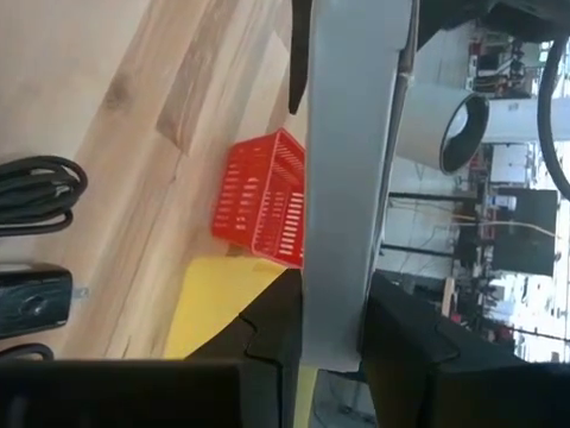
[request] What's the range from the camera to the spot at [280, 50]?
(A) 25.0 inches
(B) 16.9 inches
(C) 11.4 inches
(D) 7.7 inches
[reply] (B) 16.9 inches
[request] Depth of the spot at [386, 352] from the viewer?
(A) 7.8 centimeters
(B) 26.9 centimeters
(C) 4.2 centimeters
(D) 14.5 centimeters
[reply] (A) 7.8 centimeters
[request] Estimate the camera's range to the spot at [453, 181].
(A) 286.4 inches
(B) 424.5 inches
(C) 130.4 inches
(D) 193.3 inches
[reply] (C) 130.4 inches
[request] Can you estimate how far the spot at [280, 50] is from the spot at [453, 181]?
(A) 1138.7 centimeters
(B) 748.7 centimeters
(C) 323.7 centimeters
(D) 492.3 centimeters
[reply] (C) 323.7 centimeters
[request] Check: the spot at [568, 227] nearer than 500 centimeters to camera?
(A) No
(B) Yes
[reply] (B) Yes
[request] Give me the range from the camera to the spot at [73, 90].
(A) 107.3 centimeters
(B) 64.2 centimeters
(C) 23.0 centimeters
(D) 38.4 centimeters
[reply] (C) 23.0 centimeters
